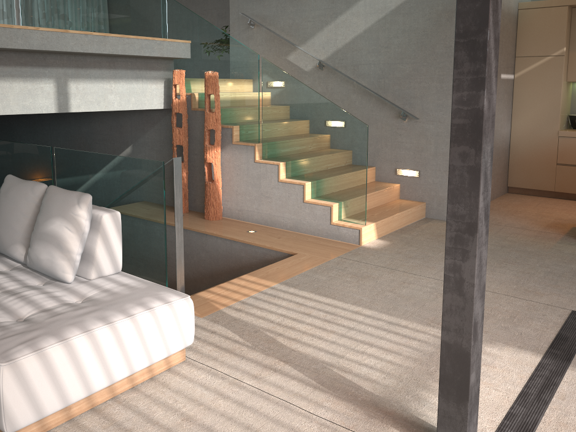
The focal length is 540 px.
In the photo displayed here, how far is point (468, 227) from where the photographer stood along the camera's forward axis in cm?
202

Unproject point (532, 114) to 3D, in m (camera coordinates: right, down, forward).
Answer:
(3.26, -1.35, 7.15)

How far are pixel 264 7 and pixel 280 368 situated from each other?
5416 millimetres

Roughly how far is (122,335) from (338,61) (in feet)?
15.7

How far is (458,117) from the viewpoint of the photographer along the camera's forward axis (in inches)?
77.2

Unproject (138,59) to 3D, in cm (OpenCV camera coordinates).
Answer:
(-164, -172, 582)

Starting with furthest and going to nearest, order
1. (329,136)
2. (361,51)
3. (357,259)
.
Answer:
1. (361,51)
2. (329,136)
3. (357,259)

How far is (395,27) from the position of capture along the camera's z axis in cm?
594

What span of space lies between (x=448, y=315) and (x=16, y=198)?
262cm

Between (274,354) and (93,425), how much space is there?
100 centimetres

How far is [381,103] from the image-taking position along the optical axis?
6.23 meters

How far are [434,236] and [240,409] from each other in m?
3.36

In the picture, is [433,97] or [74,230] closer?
[74,230]

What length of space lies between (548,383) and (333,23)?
4.86 meters

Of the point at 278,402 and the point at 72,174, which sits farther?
the point at 72,174

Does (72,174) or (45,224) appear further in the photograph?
(72,174)

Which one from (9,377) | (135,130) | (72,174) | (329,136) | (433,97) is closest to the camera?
(9,377)

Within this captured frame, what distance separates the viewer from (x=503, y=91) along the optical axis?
690 centimetres

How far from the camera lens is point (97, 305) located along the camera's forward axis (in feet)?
8.88

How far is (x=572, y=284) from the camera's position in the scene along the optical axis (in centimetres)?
414

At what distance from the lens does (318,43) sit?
6.60 metres

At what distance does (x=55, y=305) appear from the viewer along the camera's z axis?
8.95 ft

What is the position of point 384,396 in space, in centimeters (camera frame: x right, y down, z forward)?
(46, 86, 268)
